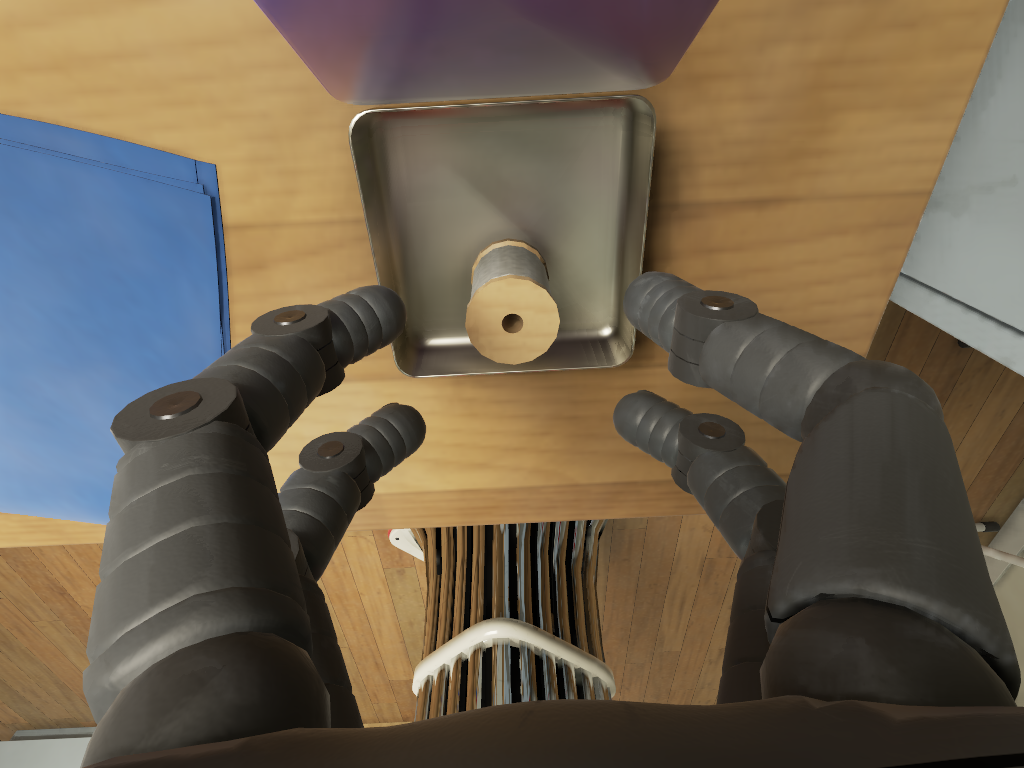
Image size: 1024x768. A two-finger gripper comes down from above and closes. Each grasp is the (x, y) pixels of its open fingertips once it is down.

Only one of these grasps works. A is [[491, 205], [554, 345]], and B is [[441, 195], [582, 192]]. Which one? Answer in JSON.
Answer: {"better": "A", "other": "slips"}

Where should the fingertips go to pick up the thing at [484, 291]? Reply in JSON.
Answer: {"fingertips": [[440, 291], [581, 281]]}

